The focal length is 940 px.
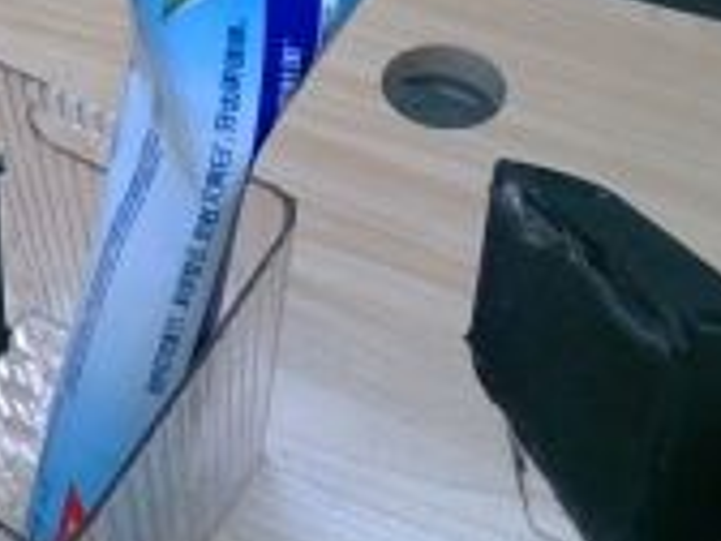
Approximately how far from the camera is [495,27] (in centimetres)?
41.2

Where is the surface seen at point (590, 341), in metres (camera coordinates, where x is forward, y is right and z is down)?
(0.086, 0.019, 0.006)

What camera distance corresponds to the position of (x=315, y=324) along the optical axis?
320 mm

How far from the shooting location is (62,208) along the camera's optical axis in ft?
0.811

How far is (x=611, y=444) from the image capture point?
8.4 cm

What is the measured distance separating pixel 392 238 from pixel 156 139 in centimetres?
17.8

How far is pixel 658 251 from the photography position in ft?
0.288

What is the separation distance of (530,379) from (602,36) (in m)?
0.346

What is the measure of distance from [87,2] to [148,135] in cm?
26.7

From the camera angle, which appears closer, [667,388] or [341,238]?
[667,388]

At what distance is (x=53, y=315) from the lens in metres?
0.293

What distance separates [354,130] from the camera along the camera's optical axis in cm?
37.3

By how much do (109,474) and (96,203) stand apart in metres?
0.073

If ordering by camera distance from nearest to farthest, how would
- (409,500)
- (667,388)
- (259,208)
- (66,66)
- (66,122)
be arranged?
(667,388)
(259,208)
(66,122)
(409,500)
(66,66)

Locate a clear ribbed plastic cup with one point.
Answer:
(203, 457)

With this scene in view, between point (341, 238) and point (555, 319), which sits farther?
point (341, 238)

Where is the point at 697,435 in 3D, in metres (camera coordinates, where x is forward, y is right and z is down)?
(0.078, 0.025, 0.012)

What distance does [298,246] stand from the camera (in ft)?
1.107
